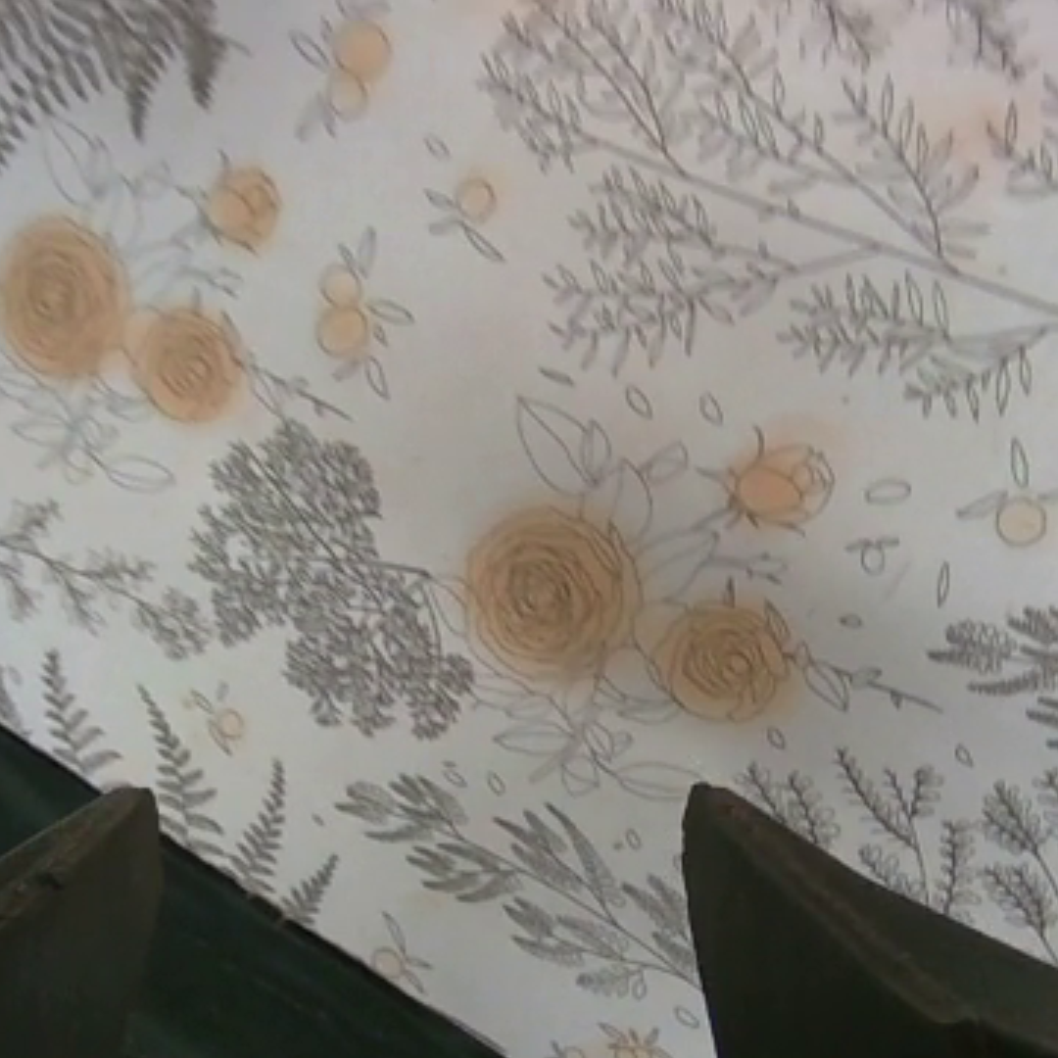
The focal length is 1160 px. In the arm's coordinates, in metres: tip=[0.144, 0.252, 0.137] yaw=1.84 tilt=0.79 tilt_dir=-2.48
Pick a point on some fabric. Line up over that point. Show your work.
Fabric: at (439, 407)
Spot straight below the gripper: (618, 678)
Gap right in the image ≈ -0.042 m
Gap up in the image ≈ 0.060 m
Image right, in the arm's axes = (cos(yaw), sin(yaw)) = (cos(1.84), sin(1.84)) = (-0.266, 0.964)
Image up, in the arm's axes = (-sin(yaw), cos(yaw)) = (-0.964, -0.266)
Move = gap right × image right + gap up × image up = -0.042 × (-0.266, 0.964) + 0.060 × (-0.964, -0.266) = (-0.047, -0.056) m
Goal = tip + move = (0.144, 0.252) + (-0.047, -0.056) = (0.097, 0.196) m
Distance to move = √((-0.047)² + (-0.056)²) = 0.073 m
Lined up already (within 0.02 m)? 0.073 ≥ 0.02, so no
